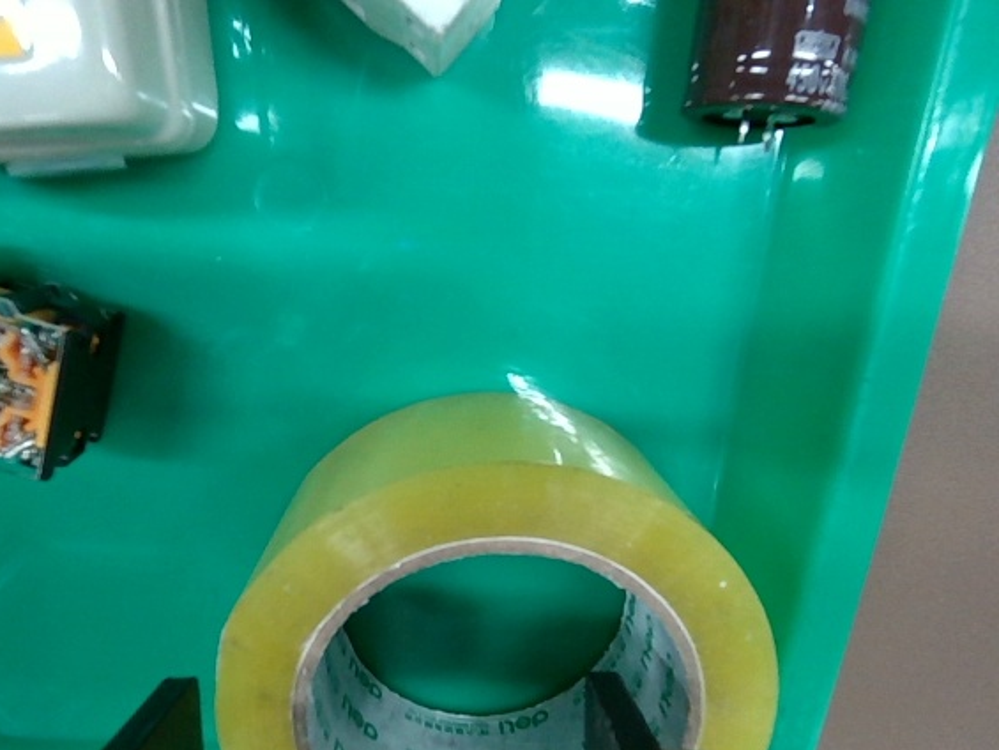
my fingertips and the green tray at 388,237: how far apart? about 11 centimetres
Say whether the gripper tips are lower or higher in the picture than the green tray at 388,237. lower
